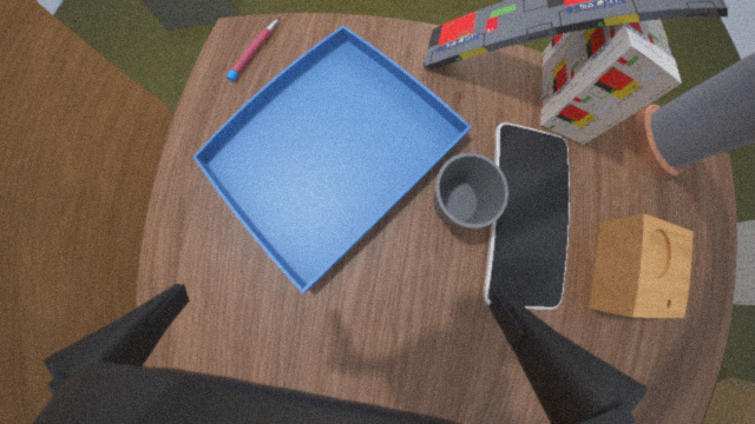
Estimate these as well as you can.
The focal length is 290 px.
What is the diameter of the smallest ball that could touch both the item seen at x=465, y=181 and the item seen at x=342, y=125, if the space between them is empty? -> 1.2 centimeters
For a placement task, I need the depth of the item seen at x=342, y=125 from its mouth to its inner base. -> 1.7 centimeters
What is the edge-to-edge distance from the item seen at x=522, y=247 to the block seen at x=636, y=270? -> 4.0 centimeters
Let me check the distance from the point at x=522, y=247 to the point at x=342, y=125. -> 18.0 centimeters
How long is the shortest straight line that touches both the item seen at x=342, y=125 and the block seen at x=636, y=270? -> 15.7 centimeters
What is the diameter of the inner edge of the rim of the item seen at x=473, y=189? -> 4.5 centimeters
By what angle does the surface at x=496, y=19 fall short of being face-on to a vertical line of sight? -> 49°
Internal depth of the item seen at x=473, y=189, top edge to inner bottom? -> 4.3 centimeters
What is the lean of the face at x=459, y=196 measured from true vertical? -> 90°
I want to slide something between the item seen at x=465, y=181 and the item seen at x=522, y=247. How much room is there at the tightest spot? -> 1.4 centimeters
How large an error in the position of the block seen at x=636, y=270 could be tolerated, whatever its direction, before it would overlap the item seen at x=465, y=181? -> 12.7 centimeters
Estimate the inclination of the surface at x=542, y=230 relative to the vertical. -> 90°
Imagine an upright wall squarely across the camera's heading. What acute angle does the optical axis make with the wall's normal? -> 82°
